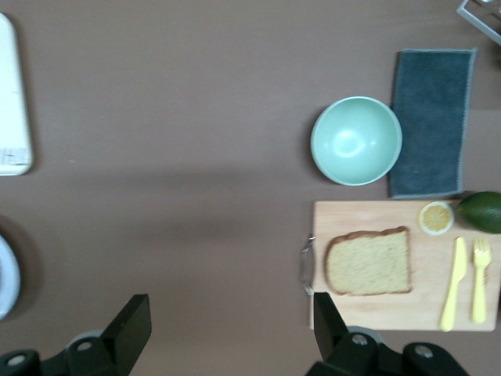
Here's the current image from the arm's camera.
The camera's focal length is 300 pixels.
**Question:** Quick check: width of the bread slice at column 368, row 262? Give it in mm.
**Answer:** It measures about 147 mm.

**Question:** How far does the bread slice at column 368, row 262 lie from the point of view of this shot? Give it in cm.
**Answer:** It's roughly 52.4 cm from the lens.

